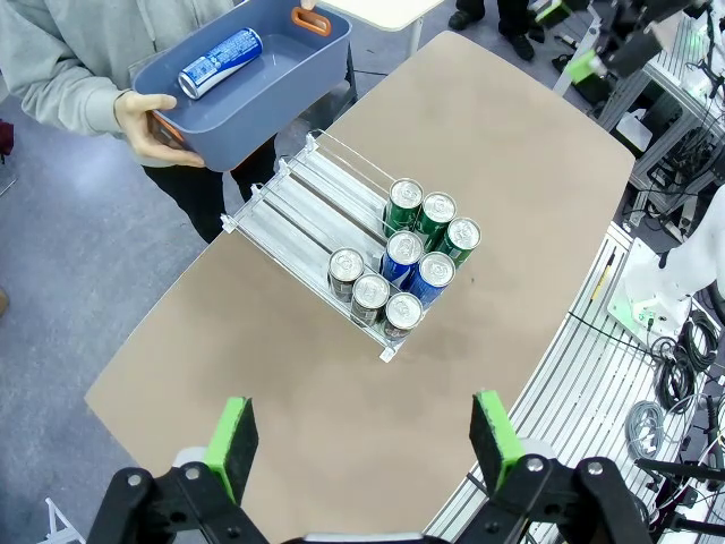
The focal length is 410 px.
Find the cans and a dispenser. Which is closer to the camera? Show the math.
Cans: at (402, 266), depth: about 56.5 cm
Dispenser: at (300, 198), depth: about 73.3 cm
Comparison: 56.5 < 73.3
Closer to the camera: cans
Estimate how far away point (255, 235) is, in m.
0.704
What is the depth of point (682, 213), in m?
1.712
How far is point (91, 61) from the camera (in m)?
0.452
